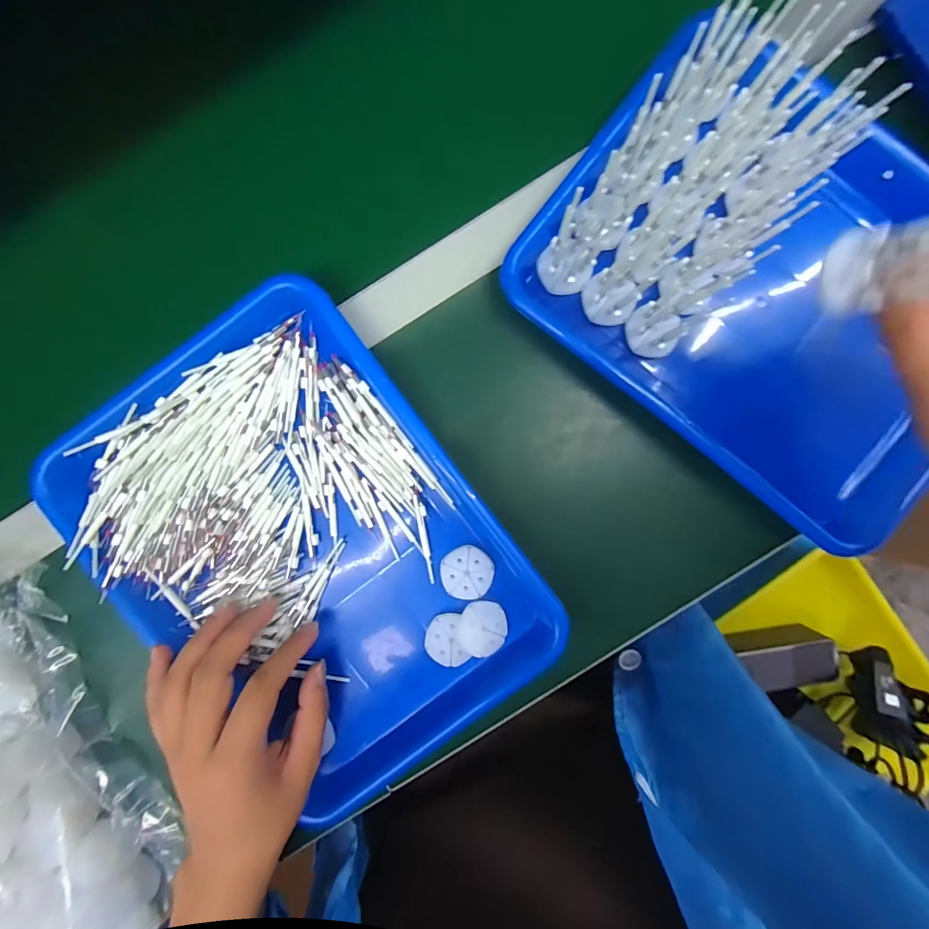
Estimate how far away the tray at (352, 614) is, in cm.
29.3
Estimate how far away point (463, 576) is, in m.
0.30
